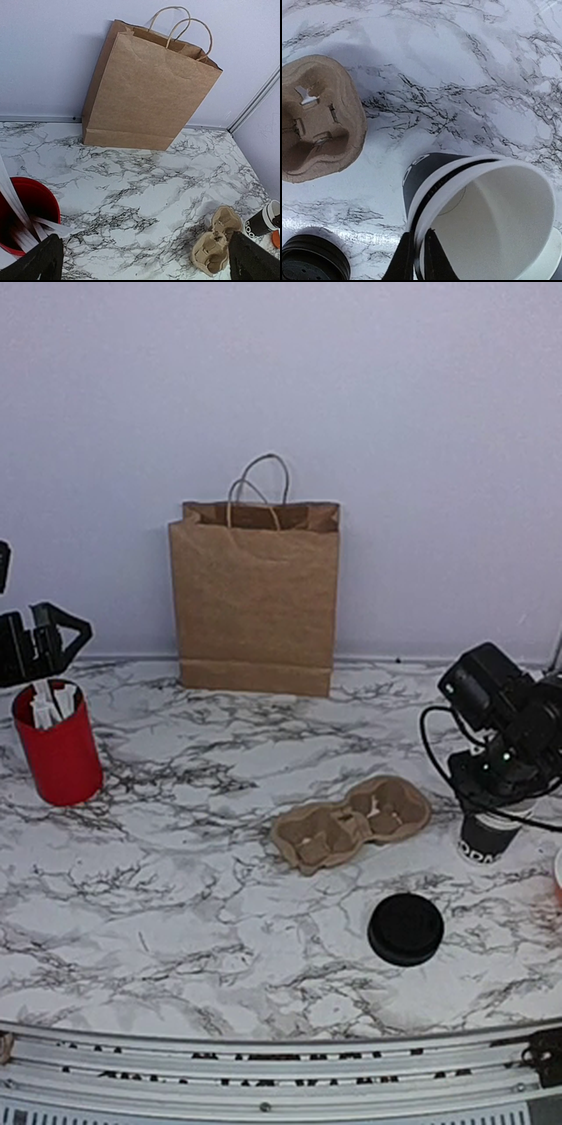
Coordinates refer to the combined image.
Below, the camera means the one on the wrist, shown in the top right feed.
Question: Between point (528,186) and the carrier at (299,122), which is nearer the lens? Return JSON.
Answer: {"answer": "point (528,186)"}

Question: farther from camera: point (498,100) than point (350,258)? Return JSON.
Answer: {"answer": true}

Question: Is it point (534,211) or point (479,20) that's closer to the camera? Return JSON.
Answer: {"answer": "point (534,211)"}

